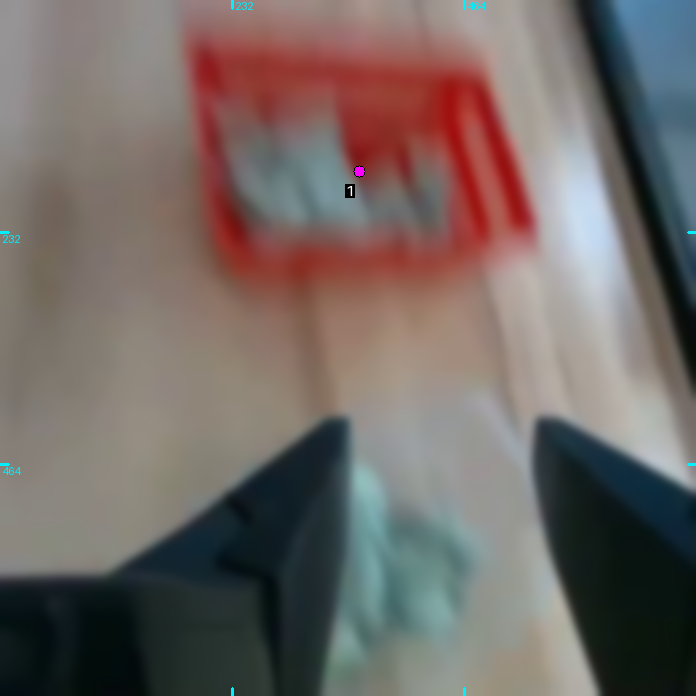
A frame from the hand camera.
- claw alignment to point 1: 30 mm left, 25 mm up.
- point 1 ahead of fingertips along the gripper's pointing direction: 235 mm.
